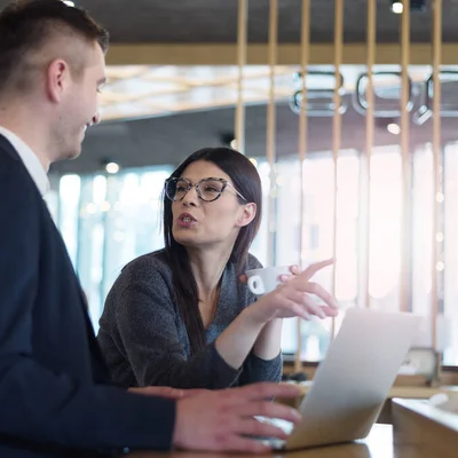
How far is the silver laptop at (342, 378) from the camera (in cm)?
136.5
